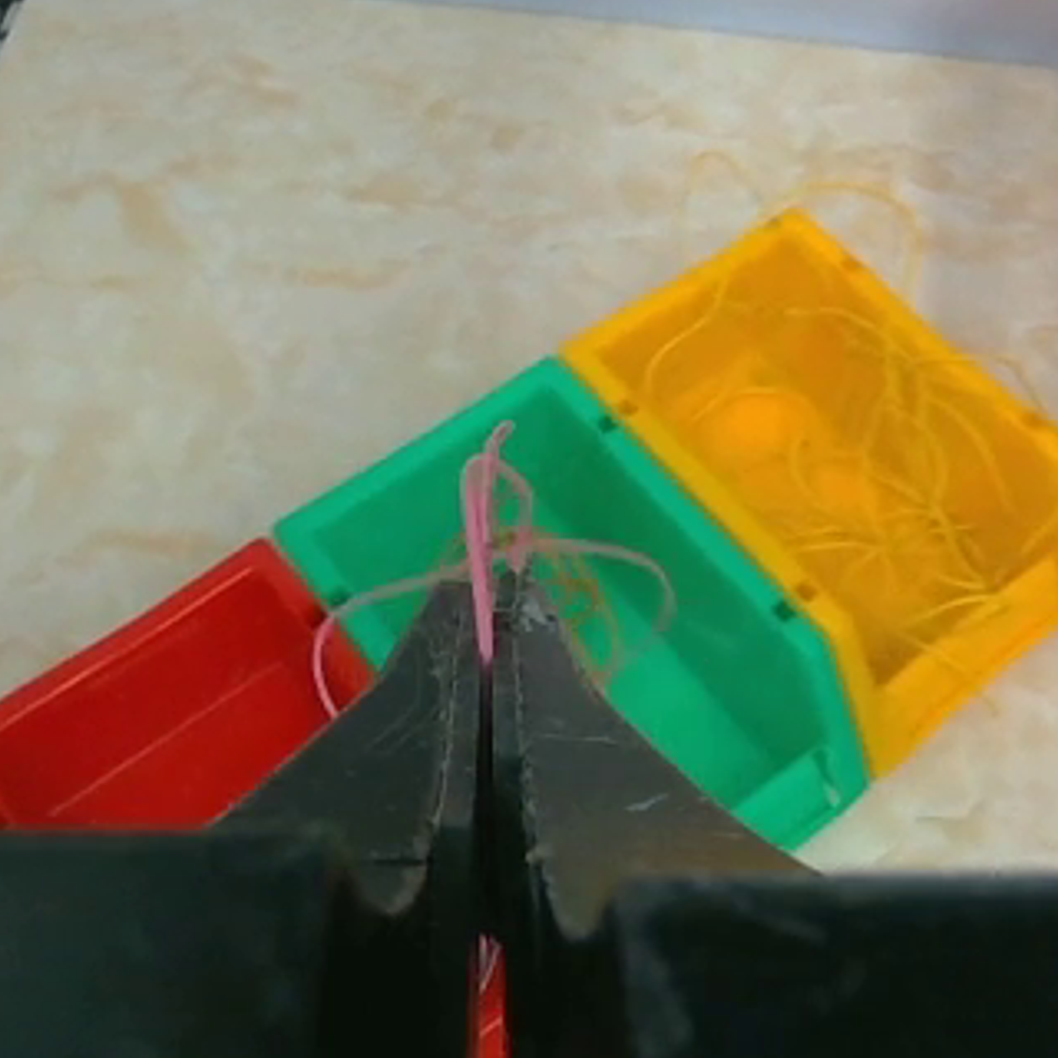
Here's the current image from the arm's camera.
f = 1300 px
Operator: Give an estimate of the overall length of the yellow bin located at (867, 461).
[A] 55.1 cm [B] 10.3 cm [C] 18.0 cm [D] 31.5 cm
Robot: C
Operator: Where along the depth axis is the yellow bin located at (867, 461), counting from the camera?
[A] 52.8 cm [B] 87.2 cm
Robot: A
